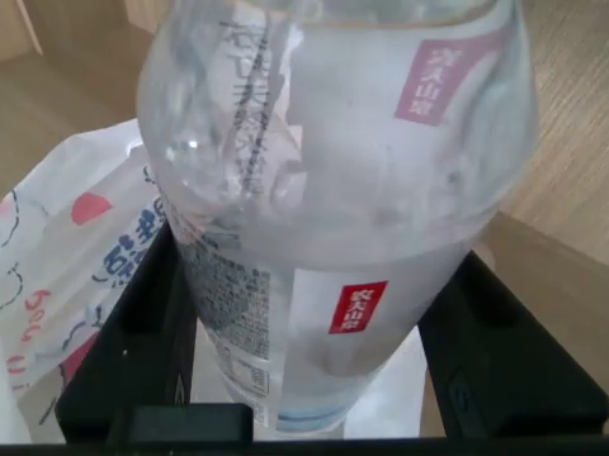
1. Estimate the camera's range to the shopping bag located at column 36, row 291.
From the lens, the shopping bag located at column 36, row 291 is about 252 mm away.
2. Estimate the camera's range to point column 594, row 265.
From the lens, point column 594, row 265 is about 388 mm away.
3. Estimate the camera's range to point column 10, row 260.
From the lens, point column 10, row 260 is about 232 mm away.
